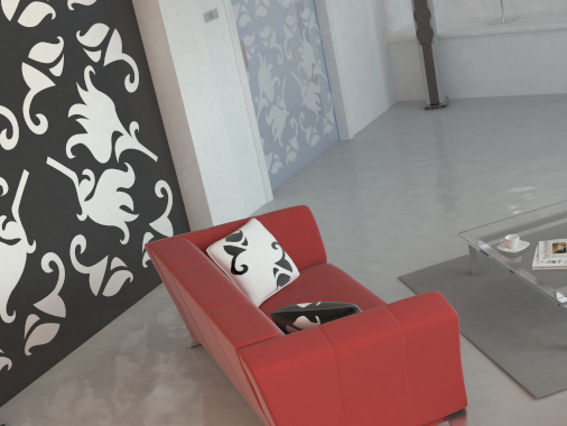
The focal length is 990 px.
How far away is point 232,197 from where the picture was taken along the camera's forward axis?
23.2ft

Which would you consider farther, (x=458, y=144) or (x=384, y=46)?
(x=384, y=46)

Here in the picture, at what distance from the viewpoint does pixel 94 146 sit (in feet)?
20.2

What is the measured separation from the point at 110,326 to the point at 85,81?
1.49m

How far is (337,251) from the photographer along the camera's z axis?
21.7 ft

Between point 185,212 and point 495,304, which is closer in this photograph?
point 495,304

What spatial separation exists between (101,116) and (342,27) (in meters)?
3.35

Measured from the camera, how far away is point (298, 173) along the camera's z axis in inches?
330

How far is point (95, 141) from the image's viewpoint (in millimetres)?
6160

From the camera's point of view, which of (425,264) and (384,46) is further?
(384,46)

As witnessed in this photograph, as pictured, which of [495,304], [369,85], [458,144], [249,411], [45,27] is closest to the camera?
[249,411]

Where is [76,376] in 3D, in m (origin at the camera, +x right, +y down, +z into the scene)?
(-1.16, 0.92, 5.66)

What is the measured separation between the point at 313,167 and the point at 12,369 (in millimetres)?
3589

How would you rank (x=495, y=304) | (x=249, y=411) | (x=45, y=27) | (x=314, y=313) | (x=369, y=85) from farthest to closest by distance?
(x=369, y=85), (x=45, y=27), (x=495, y=304), (x=249, y=411), (x=314, y=313)

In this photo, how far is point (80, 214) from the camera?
6038 mm

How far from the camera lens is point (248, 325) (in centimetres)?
411

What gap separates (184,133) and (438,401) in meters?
3.09

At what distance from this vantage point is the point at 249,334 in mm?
4027

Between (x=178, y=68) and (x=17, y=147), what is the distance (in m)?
1.33

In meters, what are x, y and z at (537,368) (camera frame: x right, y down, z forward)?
(1.23, 0.75, 4.70)

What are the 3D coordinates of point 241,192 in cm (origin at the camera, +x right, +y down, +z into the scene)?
(-31, -15, 753)

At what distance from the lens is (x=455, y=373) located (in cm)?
422

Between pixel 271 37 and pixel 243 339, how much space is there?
450cm
